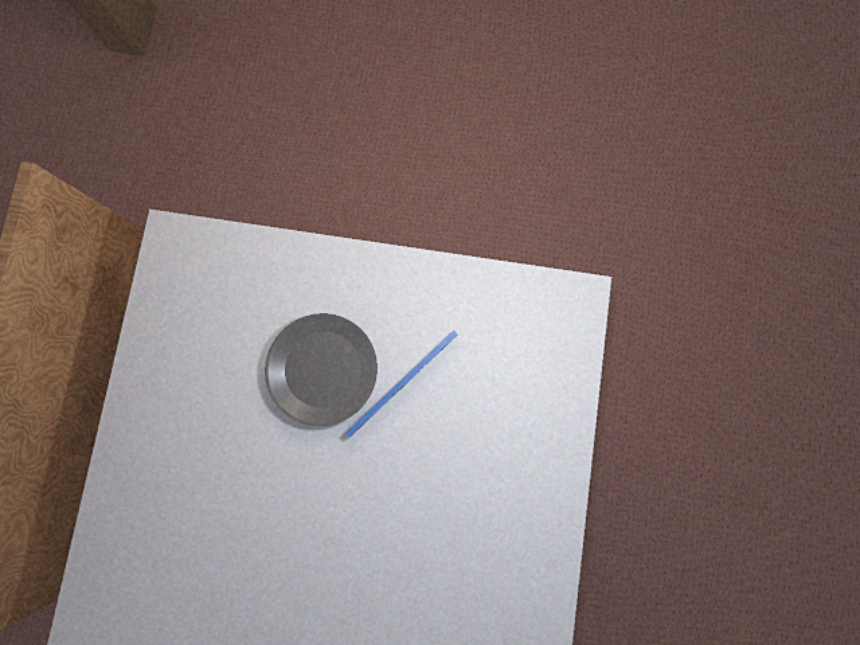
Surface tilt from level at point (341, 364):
0 deg
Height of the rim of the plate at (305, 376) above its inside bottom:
15 mm
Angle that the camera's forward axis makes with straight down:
8 deg
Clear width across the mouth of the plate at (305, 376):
197 mm
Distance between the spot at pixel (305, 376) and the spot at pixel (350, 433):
131 mm
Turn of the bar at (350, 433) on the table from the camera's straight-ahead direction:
47 deg
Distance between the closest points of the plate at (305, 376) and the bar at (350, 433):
12 mm
